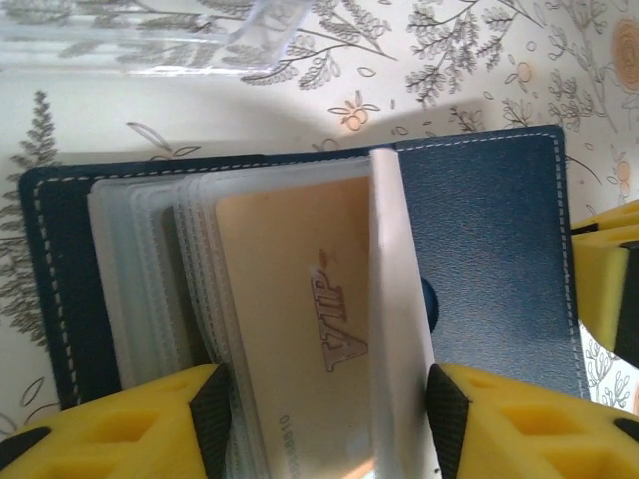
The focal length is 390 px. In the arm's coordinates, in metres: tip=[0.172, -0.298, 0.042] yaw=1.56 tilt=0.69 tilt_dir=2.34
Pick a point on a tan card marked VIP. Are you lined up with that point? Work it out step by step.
Tan card marked VIP: pixel (301, 300)
Where the gripper would land if it went straight down: (321, 377)
Error right in the picture ~ -0.005 m
Error up in the picture ~ 0.020 m
Picture right, in the arm's axes = (cos(yaw), sin(yaw)) = (cos(1.56), sin(1.56)) = (0.011, 1.000)
Picture up, in the arm's axes = (-sin(yaw), cos(yaw)) = (-1.000, 0.011)
Move = error right * picture right + error up * picture up = -0.005 * (0.011, 1.000) + 0.020 * (-1.000, 0.011) = (-0.020, -0.005) m
New position = tip + move = (0.172, -0.298) + (-0.020, -0.005) = (0.152, -0.303) m
Length of the move = sqrt((-0.020)**2 + (-0.005)**2) = 0.021 m
Lined up (within 0.02 m)? 0.021 >= 0.02, so no
